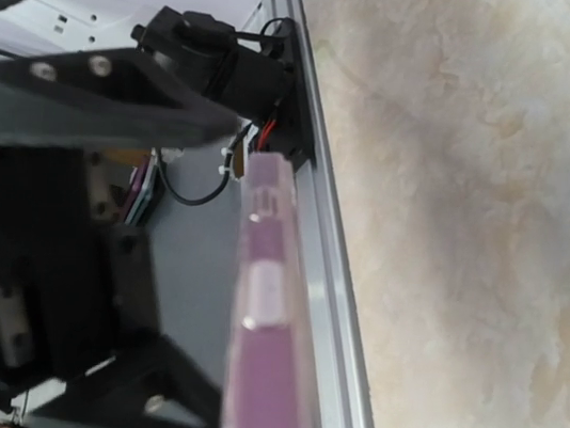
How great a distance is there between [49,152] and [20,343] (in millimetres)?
69

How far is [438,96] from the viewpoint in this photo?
0.329 metres

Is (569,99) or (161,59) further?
(161,59)

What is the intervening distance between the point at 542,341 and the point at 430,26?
22.6 cm

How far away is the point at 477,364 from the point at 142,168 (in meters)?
0.637

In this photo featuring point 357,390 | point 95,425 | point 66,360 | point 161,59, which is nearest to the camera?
point 95,425

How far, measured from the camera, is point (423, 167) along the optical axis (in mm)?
324

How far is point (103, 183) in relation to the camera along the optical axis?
20.1 cm

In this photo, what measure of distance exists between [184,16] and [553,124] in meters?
0.304

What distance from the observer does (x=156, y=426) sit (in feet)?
0.528

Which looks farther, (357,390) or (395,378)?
(357,390)

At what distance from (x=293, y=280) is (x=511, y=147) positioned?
21.9cm

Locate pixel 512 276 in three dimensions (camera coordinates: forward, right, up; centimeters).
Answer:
(24.6, 10.8, -2.9)

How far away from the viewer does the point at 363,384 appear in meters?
0.314

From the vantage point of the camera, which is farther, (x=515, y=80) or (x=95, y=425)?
(x=515, y=80)

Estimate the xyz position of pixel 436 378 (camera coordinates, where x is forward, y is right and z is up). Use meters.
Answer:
(0.268, 0.078, -0.084)

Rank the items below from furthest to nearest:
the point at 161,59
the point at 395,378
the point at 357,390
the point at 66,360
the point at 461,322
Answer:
the point at 161,59 > the point at 357,390 > the point at 395,378 > the point at 461,322 > the point at 66,360

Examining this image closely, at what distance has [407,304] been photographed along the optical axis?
0.993 ft

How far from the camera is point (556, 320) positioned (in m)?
0.219

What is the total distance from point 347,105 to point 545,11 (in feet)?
0.593

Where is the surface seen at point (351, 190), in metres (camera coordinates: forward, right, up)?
(0.385, 0.047, 0.017)

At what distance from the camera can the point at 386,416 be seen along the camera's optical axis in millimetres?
289

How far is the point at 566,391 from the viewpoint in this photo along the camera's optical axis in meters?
0.204
